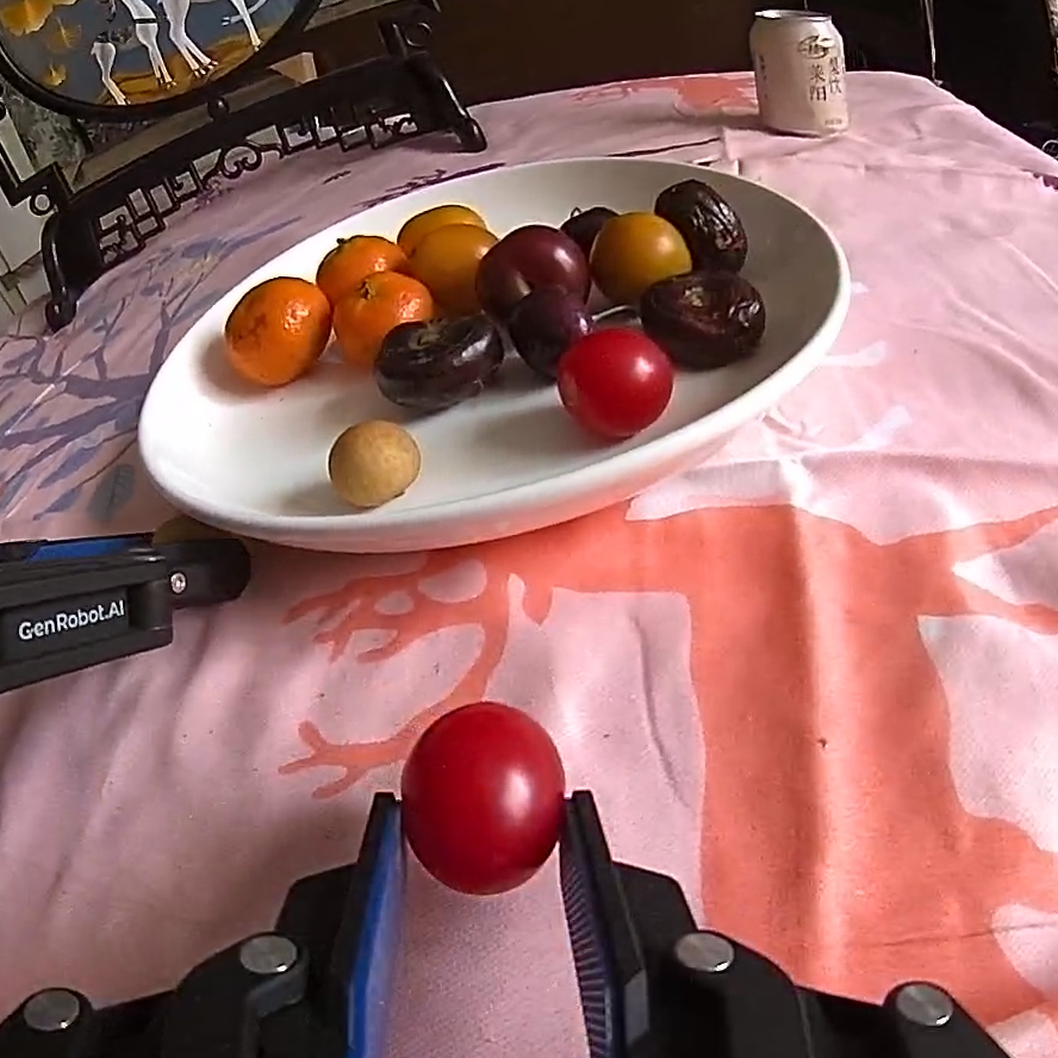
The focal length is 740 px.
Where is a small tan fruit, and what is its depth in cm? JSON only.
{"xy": [375, 456], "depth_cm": 19.3}
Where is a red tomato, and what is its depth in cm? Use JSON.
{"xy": [481, 790], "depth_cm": 11.1}
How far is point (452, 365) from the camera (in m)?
0.213
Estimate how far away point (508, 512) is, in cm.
15.7
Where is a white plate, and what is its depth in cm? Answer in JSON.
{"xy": [236, 456], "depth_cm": 24.2}
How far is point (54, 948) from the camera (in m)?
0.148
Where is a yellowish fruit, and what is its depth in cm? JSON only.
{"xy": [428, 221], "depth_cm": 27.1}
